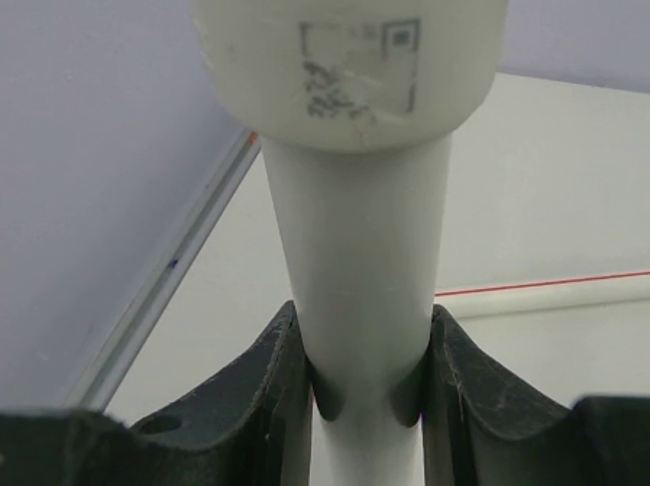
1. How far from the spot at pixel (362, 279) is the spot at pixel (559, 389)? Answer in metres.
About 0.352 m.
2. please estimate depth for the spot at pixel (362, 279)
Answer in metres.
0.090 m from the camera.
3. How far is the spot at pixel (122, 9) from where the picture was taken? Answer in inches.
Somewhere near 17.8 in.
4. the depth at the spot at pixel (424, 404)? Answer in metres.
The spot at pixel (424, 404) sits about 0.119 m away.
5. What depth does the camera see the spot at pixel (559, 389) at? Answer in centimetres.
Its depth is about 38.7 cm.
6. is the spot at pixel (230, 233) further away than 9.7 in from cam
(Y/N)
Y
